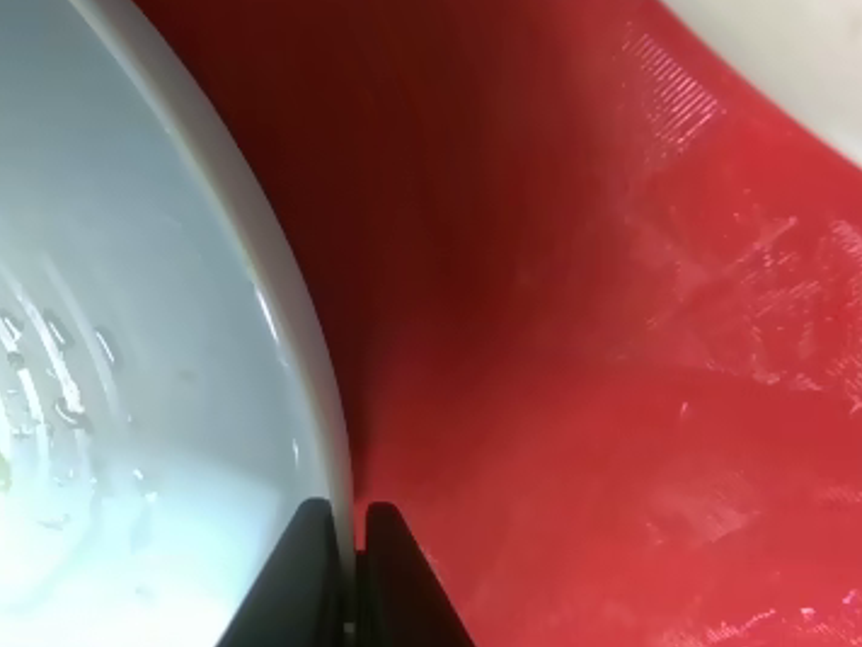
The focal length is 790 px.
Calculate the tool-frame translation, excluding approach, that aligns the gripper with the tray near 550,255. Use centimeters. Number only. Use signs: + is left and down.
-2.2, -3.5
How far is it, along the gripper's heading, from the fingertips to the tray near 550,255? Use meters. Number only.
0.006
